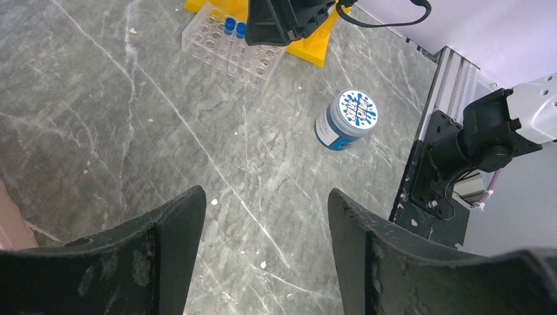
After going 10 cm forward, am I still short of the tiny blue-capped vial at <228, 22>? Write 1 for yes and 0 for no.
1
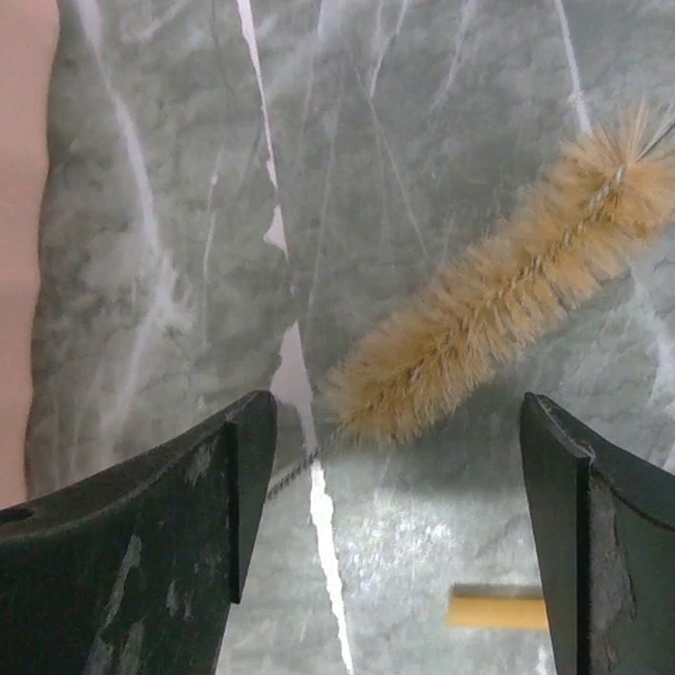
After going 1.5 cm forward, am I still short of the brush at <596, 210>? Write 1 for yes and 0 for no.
1
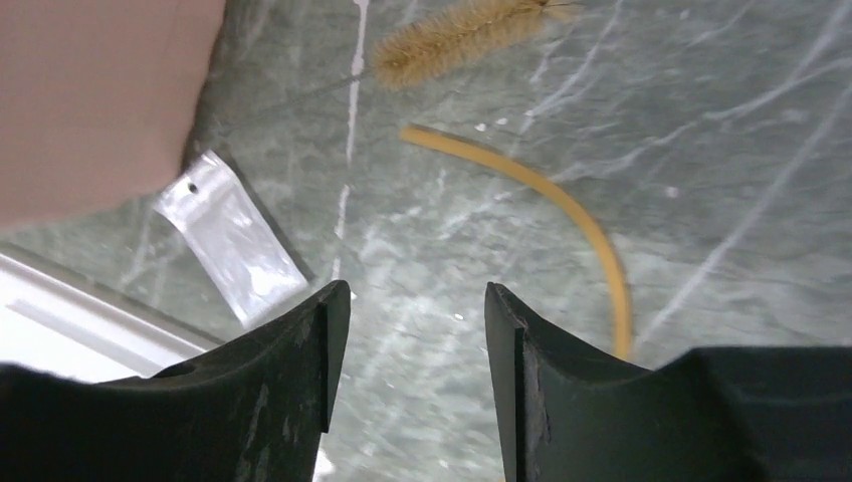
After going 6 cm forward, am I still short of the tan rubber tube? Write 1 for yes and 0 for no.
1
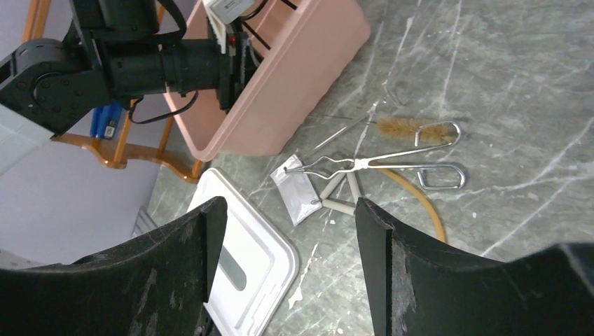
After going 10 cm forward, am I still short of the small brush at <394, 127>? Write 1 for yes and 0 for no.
1
